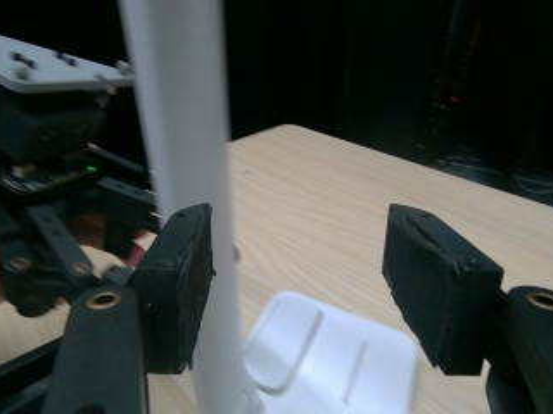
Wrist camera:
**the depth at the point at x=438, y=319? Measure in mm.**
74 millimeters

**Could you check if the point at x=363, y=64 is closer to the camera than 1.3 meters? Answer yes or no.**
No

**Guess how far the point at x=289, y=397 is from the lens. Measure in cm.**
25.0 centimeters

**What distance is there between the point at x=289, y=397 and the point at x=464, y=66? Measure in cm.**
214.1 centimeters

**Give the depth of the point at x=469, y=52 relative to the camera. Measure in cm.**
191.8 centimeters

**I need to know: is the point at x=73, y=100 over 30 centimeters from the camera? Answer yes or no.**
No

